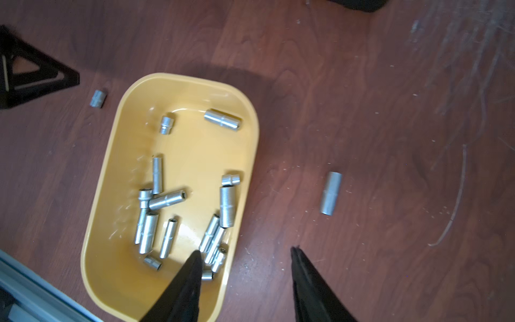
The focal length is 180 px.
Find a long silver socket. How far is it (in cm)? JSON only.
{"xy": [331, 189], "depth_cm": 21.3}
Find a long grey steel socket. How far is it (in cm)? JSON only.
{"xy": [172, 223], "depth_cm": 23.8}
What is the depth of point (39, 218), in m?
0.277
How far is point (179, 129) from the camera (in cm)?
25.5
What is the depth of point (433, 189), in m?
0.211
